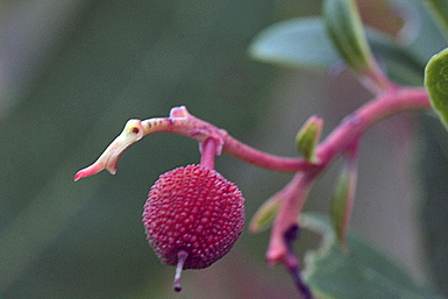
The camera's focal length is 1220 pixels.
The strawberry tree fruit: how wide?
About 11 mm

